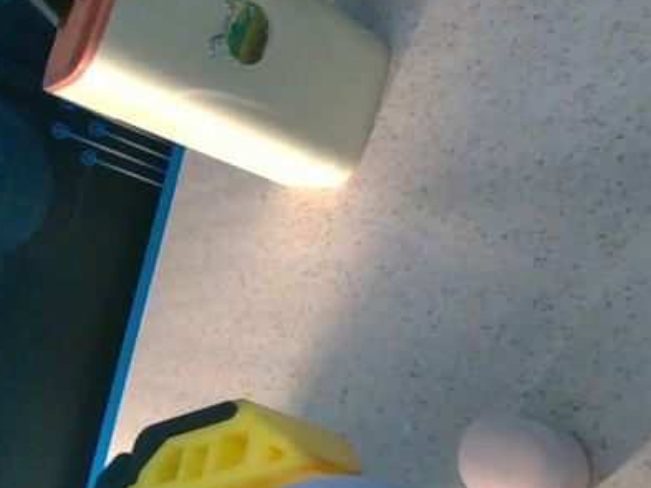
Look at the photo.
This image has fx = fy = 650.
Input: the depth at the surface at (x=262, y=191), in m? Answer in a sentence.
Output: The surface at (x=262, y=191) appears at a camera distance of 0.604 m.
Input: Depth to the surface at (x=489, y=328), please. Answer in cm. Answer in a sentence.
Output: The depth of the surface at (x=489, y=328) is 34.5 cm.
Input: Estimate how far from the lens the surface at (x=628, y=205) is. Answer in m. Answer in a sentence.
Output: Measured from the camera, the surface at (x=628, y=205) is 0.304 m away.
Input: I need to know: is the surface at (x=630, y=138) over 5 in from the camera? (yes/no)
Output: yes
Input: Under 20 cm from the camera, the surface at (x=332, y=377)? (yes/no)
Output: no
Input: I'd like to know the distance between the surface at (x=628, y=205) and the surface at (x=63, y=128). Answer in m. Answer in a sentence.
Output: The actual distance between the surface at (x=628, y=205) and the surface at (x=63, y=128) is close to 0.666 m.
